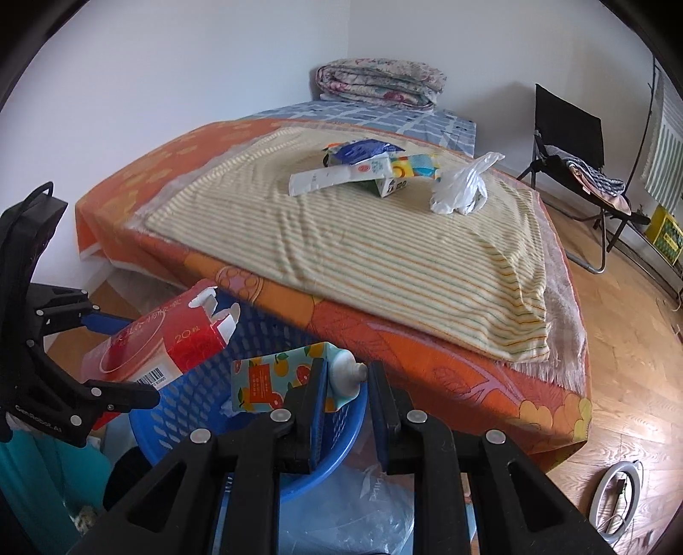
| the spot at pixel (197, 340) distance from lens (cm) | 15.0 |
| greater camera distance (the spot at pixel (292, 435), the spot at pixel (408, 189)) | spot at pixel (408, 189) |
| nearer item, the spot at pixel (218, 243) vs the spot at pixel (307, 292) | spot at pixel (307, 292) |
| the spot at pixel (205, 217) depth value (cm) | 29.6 |
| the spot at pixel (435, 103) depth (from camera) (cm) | 110.9 |
